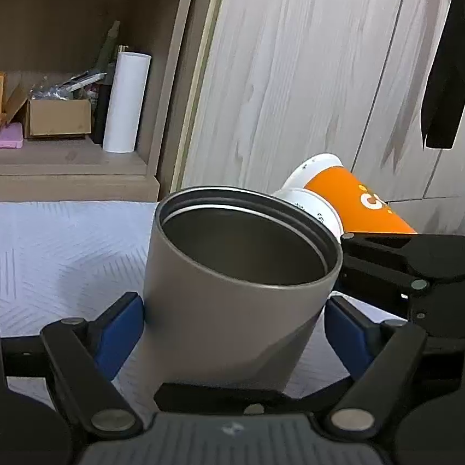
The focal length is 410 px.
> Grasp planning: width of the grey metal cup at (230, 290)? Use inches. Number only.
2.5
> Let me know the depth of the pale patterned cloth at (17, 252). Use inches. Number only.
10.2
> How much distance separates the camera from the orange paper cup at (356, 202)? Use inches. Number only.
13.2
